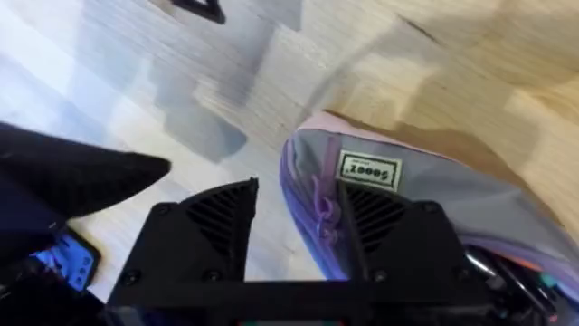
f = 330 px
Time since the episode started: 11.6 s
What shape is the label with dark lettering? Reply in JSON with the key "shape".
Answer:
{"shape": "rectangle"}
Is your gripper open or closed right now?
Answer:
open
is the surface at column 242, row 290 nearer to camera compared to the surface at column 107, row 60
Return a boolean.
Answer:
true
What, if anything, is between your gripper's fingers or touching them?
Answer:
a zippered fabric pouch
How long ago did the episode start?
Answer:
11.6 s
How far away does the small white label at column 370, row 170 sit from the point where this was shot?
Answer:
Measured from the camera, the small white label at column 370, row 170 is 0.223 m away.
